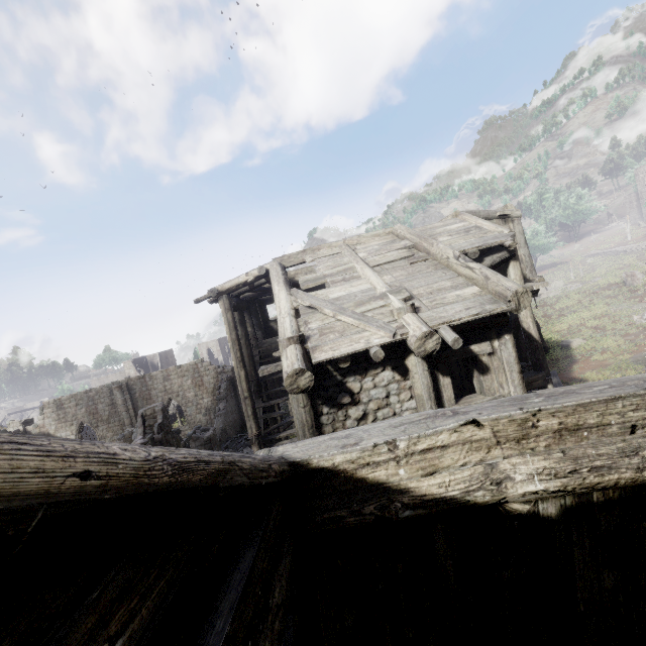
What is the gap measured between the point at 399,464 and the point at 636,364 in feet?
62.3

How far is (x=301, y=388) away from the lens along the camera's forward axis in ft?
19.8

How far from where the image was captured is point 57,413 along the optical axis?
3003cm

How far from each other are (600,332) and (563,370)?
7088 mm

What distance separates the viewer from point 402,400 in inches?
273

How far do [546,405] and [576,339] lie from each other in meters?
22.9

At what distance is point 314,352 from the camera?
6.47 m

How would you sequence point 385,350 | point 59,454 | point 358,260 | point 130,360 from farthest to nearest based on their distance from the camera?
point 130,360, point 358,260, point 385,350, point 59,454

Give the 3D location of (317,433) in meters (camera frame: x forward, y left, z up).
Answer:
(6.64, 0.11, -2.27)

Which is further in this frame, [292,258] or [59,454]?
[292,258]

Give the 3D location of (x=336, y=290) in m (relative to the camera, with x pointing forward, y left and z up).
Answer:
(8.76, -0.37, 0.89)

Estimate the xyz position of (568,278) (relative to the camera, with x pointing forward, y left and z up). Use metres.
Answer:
(45.38, -34.53, 6.31)

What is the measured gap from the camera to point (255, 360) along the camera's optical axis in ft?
51.0

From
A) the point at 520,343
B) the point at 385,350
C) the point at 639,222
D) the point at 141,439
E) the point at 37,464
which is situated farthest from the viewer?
the point at 639,222

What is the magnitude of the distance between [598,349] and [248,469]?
921 inches

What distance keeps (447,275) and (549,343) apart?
18615 millimetres

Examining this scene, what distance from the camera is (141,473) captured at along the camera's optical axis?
1.18 meters

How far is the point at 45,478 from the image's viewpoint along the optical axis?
86cm

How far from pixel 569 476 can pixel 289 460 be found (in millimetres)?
2331

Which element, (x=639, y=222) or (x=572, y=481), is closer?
(x=572, y=481)

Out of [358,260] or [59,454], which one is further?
[358,260]

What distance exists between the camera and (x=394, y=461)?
2777 millimetres

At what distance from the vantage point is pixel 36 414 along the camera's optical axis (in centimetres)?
5750
